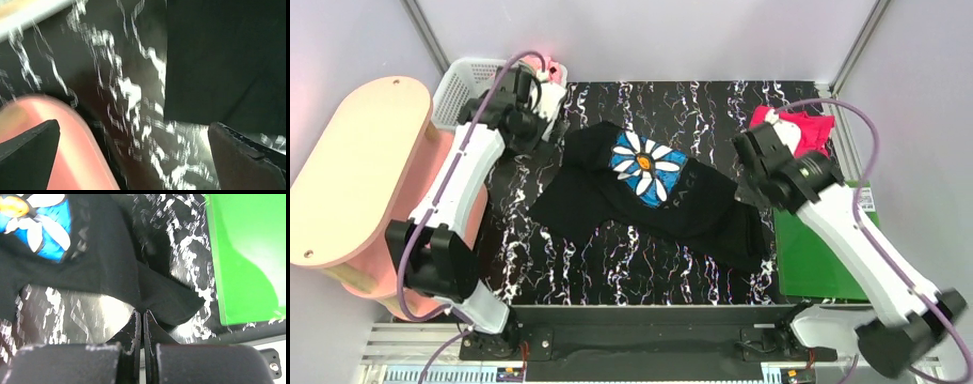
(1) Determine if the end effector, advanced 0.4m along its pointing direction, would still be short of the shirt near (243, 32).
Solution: No
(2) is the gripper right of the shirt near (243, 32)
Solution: No
